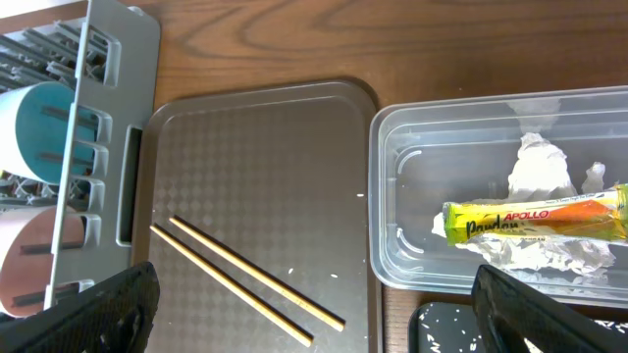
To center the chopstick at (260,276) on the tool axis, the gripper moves 5.7 cm left and 17.7 cm down.
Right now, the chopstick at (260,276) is 27.4 cm from the gripper tips.
